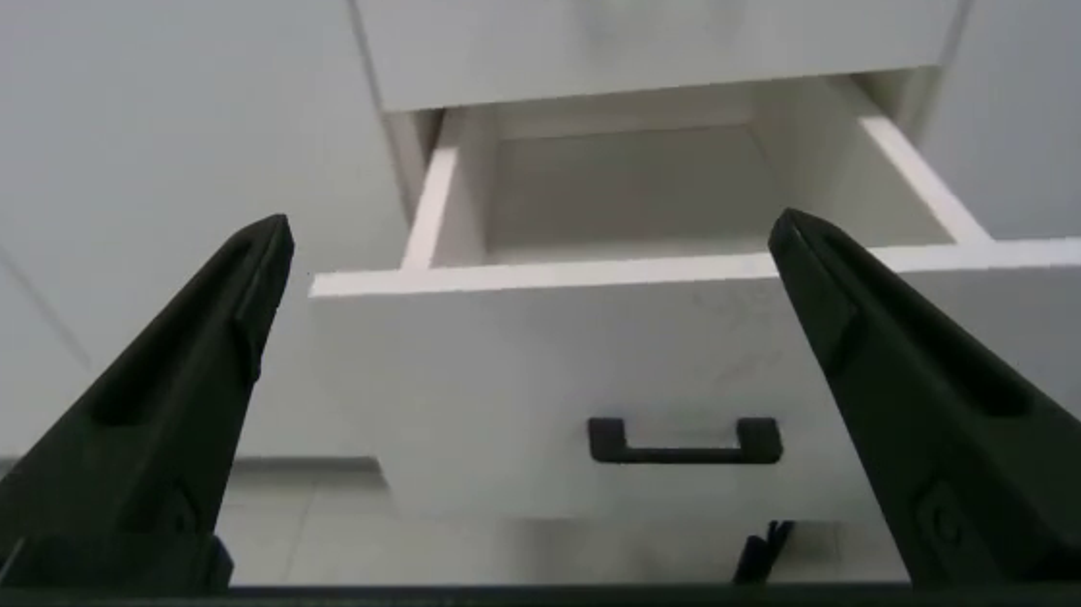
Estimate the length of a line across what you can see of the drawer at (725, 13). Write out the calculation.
Real span ~ 36.9 cm
Edges: (358, 13), (956, 13)
Span in the image = 956 - 358 = 598 px
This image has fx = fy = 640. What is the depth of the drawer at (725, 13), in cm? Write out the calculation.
Depth = focal length * real span / span in the image = 640 * 36.9 / 598 = 39.5 cm
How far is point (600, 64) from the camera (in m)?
0.419
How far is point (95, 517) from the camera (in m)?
0.067
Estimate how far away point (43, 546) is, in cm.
6.3
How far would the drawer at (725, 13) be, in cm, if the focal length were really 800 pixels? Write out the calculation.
Depth = focal length * real span / span in the image = 800 * 36.9 / 598 = 49.4 cm
